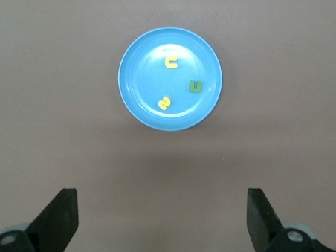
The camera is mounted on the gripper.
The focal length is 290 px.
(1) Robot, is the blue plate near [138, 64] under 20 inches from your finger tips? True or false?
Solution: true
